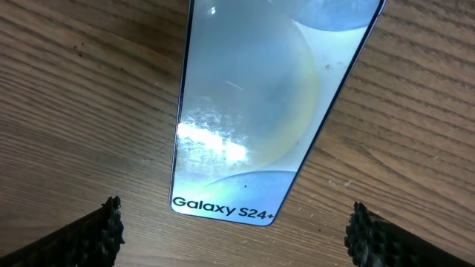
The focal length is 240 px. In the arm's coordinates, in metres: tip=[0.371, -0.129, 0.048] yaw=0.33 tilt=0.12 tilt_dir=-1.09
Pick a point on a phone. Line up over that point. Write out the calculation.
Phone: pixel (272, 49)
Going straight down, the gripper lands at: (235, 148)
Offset right in the picture: about 0.016 m
Offset up in the picture: about 0.054 m
Picture right, in the arm's axes = (cos(yaw), sin(yaw)) = (cos(0.33), sin(0.33)) = (0.946, 0.324)
Picture up, in the arm's axes = (-sin(yaw), cos(yaw)) = (-0.324, 0.946)
Move = offset right * picture right + offset up * picture up = 0.016 * (0.946, 0.324) + 0.054 * (-0.324, 0.946) = (-0.002, 0.056) m
New position = tip + move = (0.371, -0.129) + (-0.002, 0.056) = (0.369, -0.073) m
Distance to move = sqrt((-0.002)^2 + 0.056^2) = 0.056 m
Already lined up (within 0.02 m)? 0.056 >= 0.02, so no
